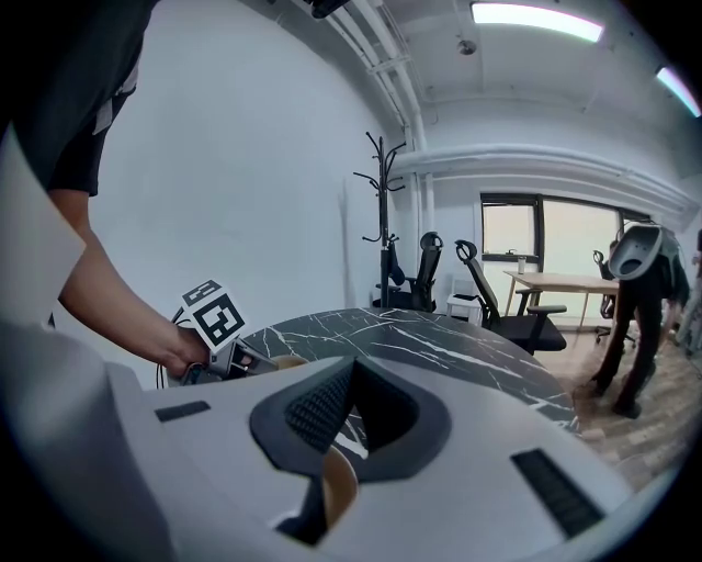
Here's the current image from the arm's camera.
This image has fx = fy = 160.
For this image, determine the depth of the point at (x=498, y=281). Use millimeters. Digits only.
1917
Which one's further back, the point at (x=444, y=351) or the point at (x=468, y=189)?
point at (x=468, y=189)
Work out how far the point at (x=265, y=336) is from the camera's viewpoint. Use millimeters. Digits only.
458
